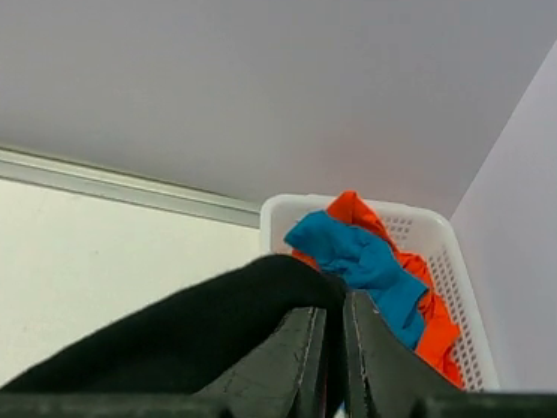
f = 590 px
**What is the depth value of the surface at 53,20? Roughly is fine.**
Depth: 69 centimetres.

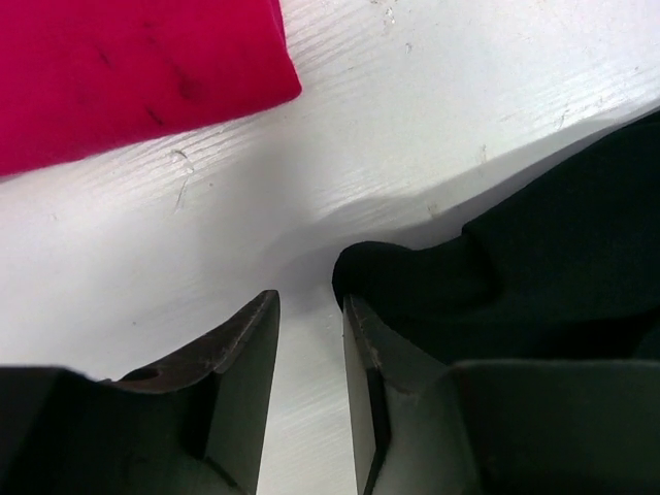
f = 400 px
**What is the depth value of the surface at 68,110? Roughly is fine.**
Depth: 12 centimetres.

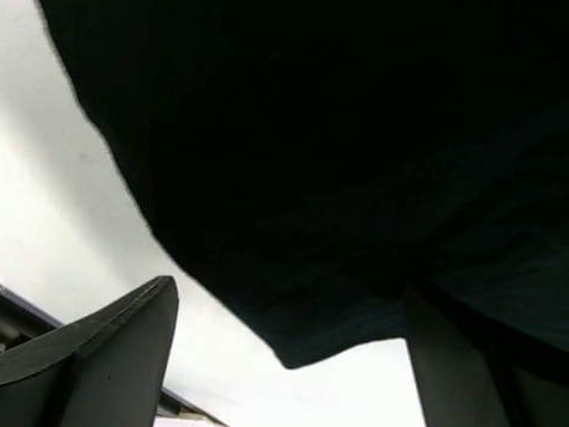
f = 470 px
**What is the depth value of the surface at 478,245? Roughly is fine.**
Depth: 11 centimetres.

